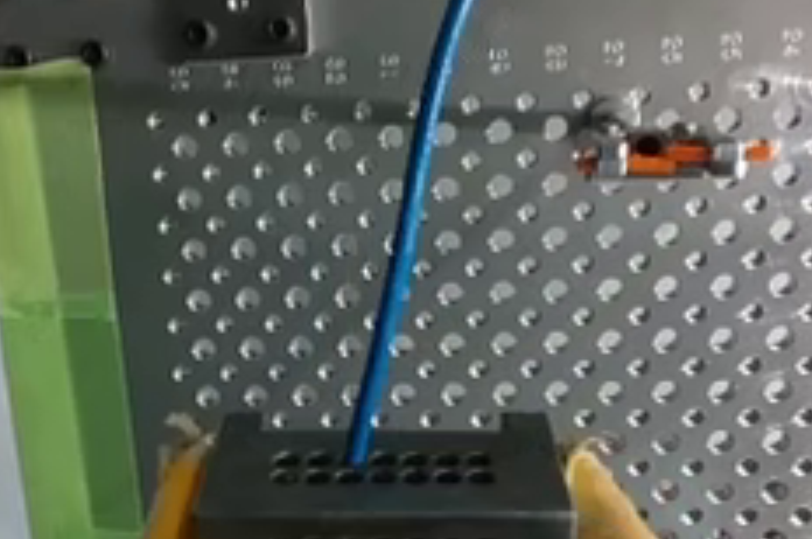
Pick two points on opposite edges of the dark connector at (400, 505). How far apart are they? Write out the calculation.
Real span ≈ 4.1 cm
Endpoints: (194, 505), (568, 505)
Span in pixels = 568 - 194 = 374 px
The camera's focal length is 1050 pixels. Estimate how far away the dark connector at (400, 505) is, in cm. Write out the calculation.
Distance from the camera = focal length × real span / span in pixels = 1050 × 4.1 / 374 = 11.5 cm
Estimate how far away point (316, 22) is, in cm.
38.4
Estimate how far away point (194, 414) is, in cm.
42.8
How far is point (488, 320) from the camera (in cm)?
40.2
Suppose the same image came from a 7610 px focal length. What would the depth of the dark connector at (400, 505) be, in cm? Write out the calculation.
Distance from the camera = focal length × real span / span in pixels = 7610 × 4.1 / 374 = 83.4 cm
